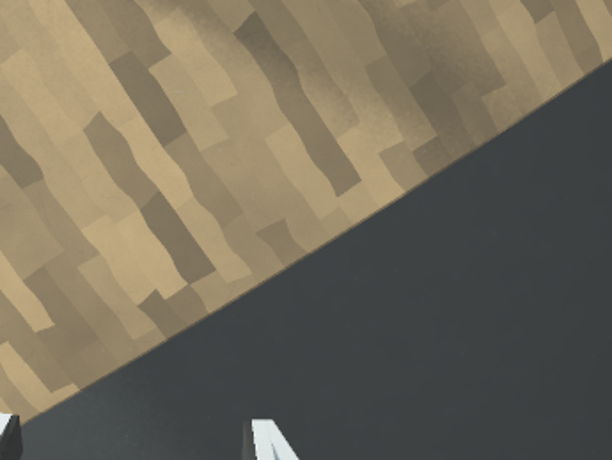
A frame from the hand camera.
(1) Estimate the camera's range to point (486,439). Answer in millimetres.
Solution: 1457 millimeters
(2) how far away is point (472,224) from the camera in this shot
Answer in millimetres.
Solution: 1302 millimeters
(3) Point (486,439) to point (460,54), how far in millimetres?
Solution: 1287 millimeters
(4) At what distance from the camera does point (45,11) appear in millimetres?
Solution: 298 millimeters
(5) For this image, is the camera closer to point (29,2) or not, when compared with point (550,393)?
Solution: yes
(6) What is the distance between the camera and point (215,29) in millimetres?
Solution: 311 millimeters
(7) Give me the range from the camera to point (460,54). Answer in millimetres.
Solution: 328 millimeters
(8) What's the spatial distance between point (550,393) and point (472,224) in millimetres?
Solution: 439 millimeters
